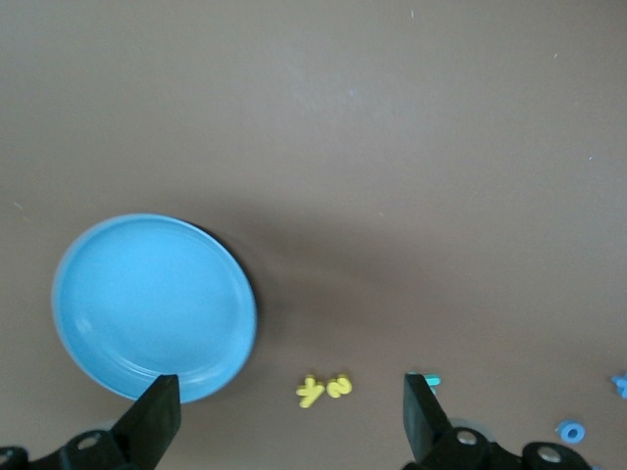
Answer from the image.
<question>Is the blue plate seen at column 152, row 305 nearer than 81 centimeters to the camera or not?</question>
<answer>Yes.</answer>
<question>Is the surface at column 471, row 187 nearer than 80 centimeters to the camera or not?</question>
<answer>Yes.</answer>
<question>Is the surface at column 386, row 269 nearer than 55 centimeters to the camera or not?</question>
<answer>Yes.</answer>
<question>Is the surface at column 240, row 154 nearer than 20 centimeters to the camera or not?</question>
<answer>No.</answer>
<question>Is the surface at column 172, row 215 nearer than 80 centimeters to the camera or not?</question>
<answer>Yes.</answer>
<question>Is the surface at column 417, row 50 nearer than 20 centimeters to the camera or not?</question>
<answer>No.</answer>
